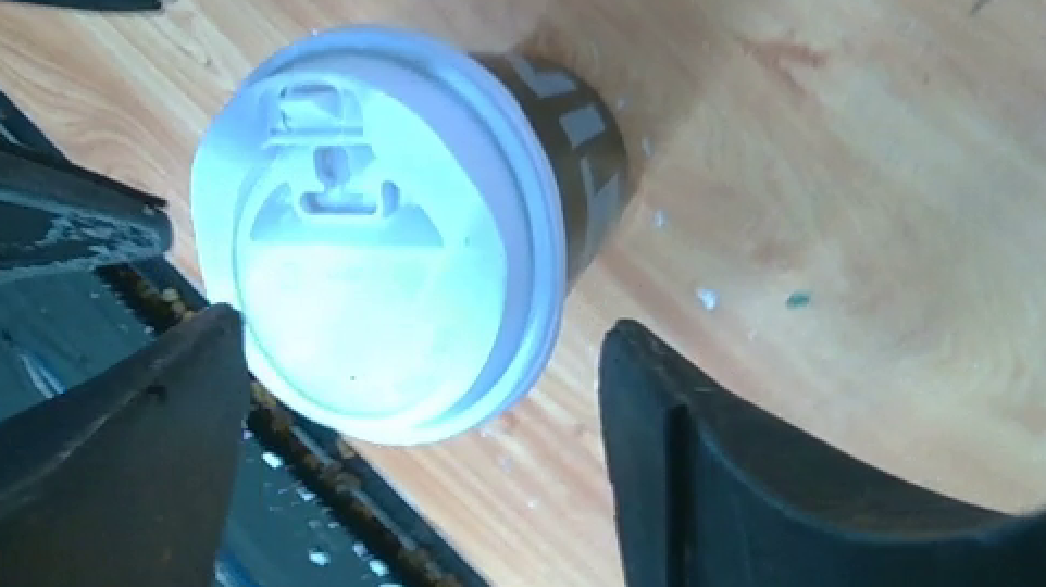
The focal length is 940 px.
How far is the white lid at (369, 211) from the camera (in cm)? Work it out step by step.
Real size ≈ 8.4 cm
Edges: (282, 54), (484, 419)
Size in pixels = √((484 − 282)² + (419 − 54)²) = 417 px
Depth = focal length × real size / size in pixels = 940 × 8.4 / 417 = 18.9 cm
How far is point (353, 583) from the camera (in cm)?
36.5
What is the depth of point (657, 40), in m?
0.26
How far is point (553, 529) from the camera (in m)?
0.31
